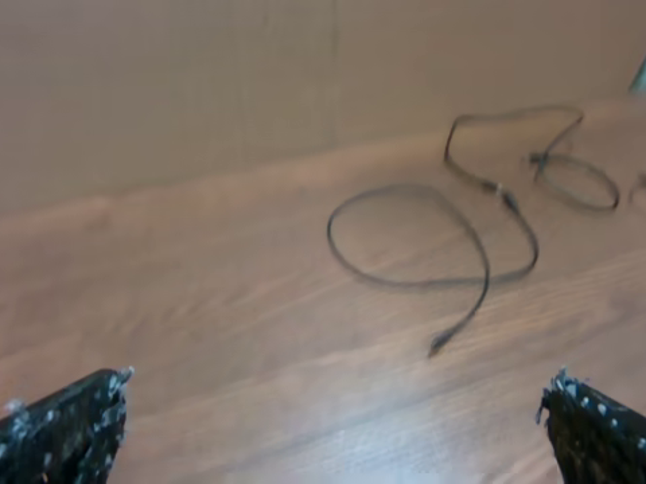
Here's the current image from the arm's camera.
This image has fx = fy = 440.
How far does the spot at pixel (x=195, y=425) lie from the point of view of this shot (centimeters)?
around 42.8 cm

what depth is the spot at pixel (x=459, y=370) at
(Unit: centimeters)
around 46.0 cm

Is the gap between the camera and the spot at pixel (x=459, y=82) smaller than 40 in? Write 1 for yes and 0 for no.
1

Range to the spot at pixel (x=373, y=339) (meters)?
around 0.490 m

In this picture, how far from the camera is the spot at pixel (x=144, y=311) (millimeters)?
around 525 mm

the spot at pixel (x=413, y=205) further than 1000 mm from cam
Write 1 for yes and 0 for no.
0

